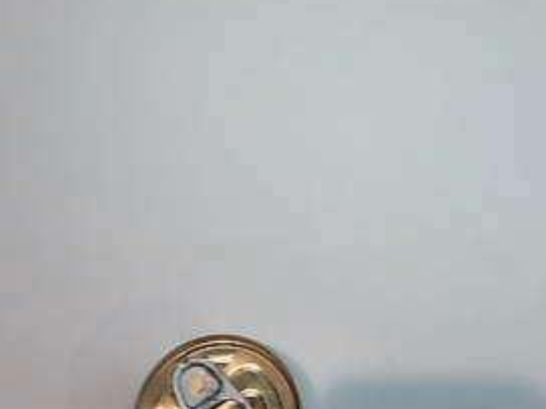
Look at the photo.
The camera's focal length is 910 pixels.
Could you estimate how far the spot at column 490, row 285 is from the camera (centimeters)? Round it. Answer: about 34 centimetres
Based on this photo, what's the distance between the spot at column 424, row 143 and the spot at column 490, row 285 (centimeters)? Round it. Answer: about 6 centimetres
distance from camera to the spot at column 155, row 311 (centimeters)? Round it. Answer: about 35 centimetres
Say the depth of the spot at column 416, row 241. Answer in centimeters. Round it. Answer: about 35 centimetres
